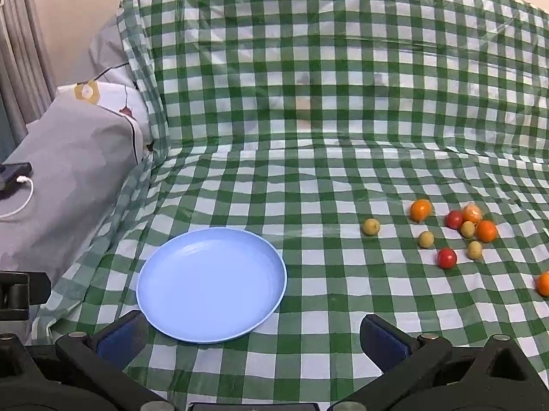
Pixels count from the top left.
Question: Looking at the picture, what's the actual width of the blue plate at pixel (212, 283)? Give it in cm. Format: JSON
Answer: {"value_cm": 19.5}

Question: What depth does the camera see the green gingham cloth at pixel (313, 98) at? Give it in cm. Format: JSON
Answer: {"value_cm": 67.7}

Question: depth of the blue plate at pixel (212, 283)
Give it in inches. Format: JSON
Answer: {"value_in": 17.1}

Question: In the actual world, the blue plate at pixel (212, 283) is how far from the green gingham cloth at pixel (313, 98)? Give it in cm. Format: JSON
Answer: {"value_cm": 48.4}

